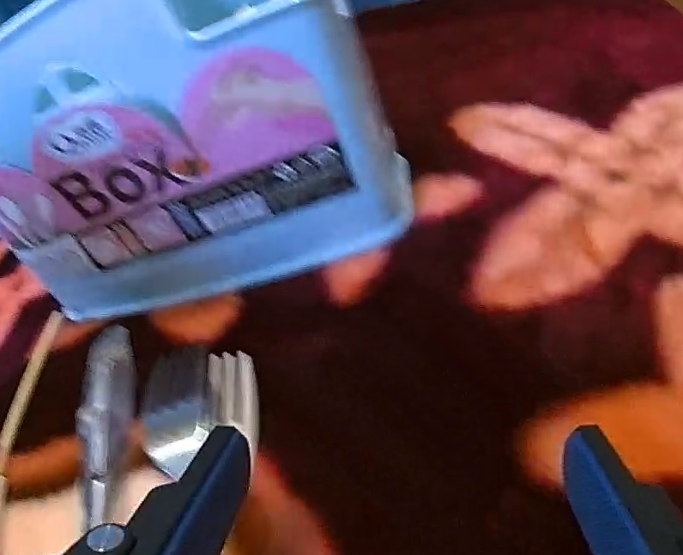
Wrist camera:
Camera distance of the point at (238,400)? Approximately 16.7 cm.
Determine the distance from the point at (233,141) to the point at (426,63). Approximately 17.8 cm.
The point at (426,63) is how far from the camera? Approximately 30.5 cm.
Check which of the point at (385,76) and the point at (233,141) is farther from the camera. The point at (385,76).
